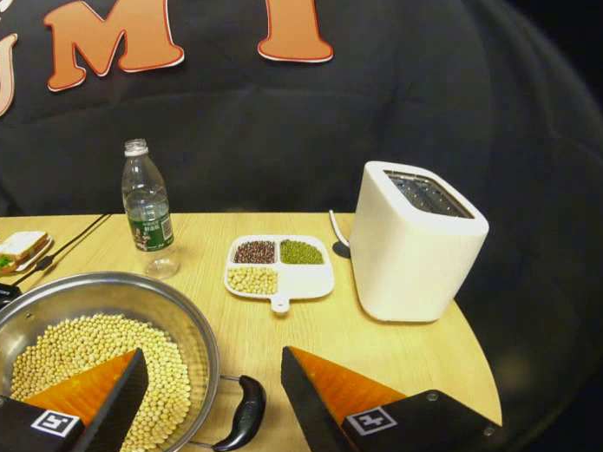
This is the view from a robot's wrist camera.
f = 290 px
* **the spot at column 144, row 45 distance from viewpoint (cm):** 40.0
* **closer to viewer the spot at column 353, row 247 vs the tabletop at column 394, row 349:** tabletop at column 394, row 349
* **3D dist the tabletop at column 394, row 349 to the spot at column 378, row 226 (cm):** 16.6
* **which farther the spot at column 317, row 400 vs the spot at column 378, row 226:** spot at column 378, row 226
